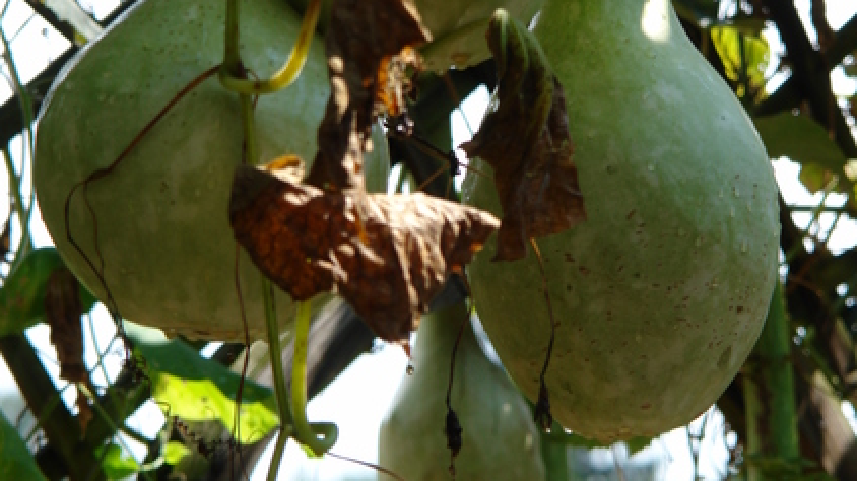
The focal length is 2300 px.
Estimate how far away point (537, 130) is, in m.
1.11
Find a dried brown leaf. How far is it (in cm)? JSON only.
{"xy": [354, 244], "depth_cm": 102.2}
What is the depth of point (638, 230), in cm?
118.8
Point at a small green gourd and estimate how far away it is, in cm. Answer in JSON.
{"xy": [628, 130], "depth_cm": 120.3}
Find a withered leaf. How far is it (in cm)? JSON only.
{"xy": [366, 53], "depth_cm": 103.4}
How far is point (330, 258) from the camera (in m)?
1.02
